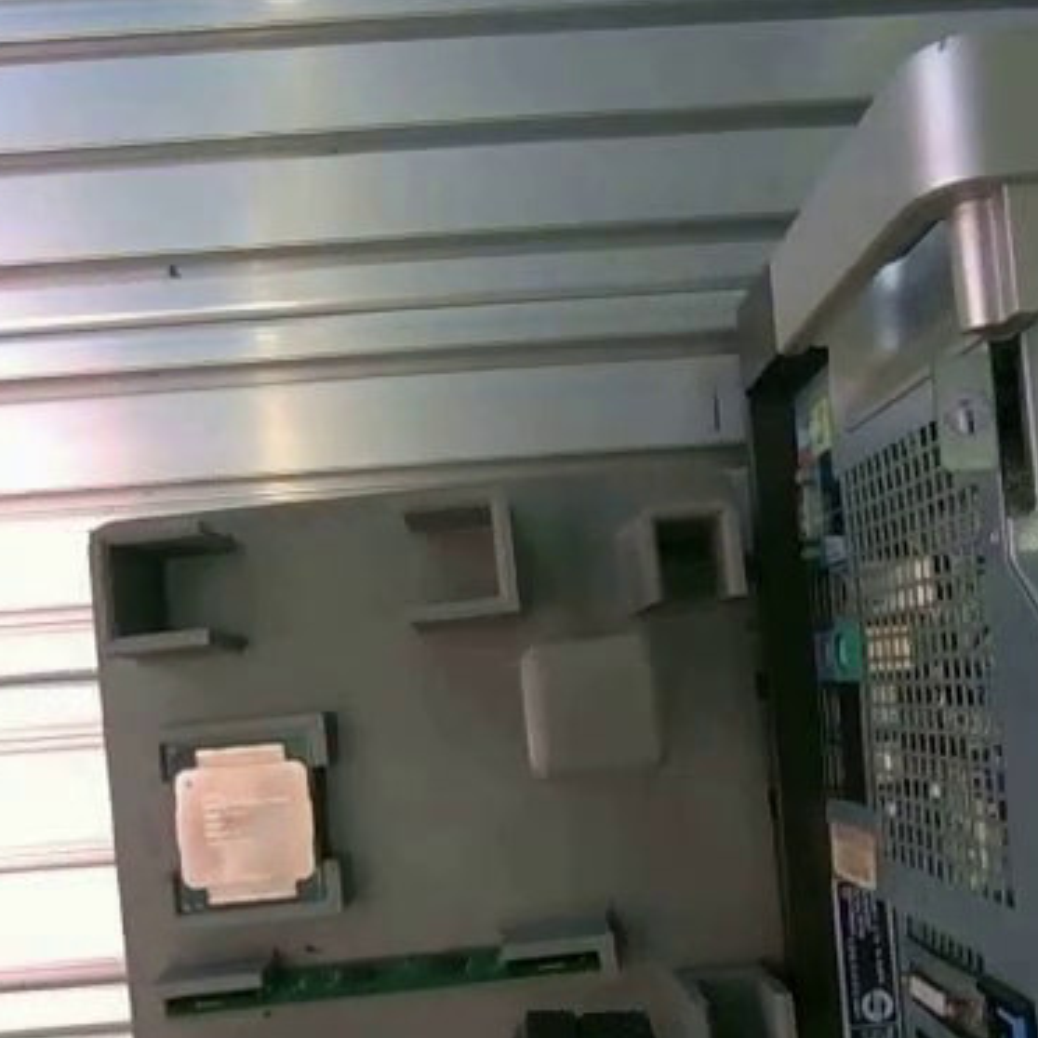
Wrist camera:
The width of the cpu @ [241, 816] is 4.3 centimetres.
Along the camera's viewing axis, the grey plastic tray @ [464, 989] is 36.5 centimetres out.
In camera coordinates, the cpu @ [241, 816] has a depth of 35.2 centimetres.
